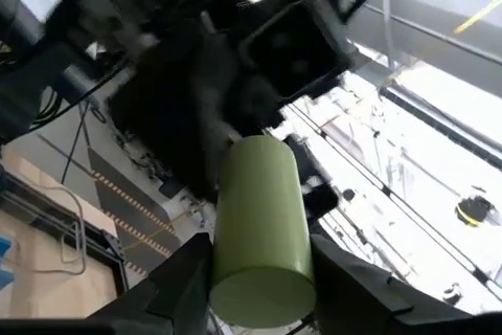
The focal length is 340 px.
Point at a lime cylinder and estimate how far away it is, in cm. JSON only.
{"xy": [261, 293], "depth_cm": 9.0}
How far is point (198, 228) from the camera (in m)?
5.304
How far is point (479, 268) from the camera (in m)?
3.233
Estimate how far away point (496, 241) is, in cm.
317.9
